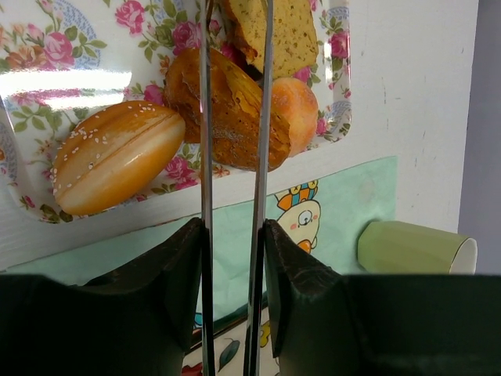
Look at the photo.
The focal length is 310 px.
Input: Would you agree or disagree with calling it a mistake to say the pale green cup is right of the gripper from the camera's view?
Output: Disagree.
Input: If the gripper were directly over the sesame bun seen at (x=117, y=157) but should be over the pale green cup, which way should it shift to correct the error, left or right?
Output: Right.
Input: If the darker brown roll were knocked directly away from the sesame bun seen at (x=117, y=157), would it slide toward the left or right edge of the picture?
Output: Right.
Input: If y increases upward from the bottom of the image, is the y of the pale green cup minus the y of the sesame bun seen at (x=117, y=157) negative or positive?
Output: Negative.
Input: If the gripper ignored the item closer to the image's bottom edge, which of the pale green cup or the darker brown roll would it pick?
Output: The darker brown roll.
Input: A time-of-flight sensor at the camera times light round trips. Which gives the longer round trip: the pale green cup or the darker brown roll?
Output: The pale green cup.
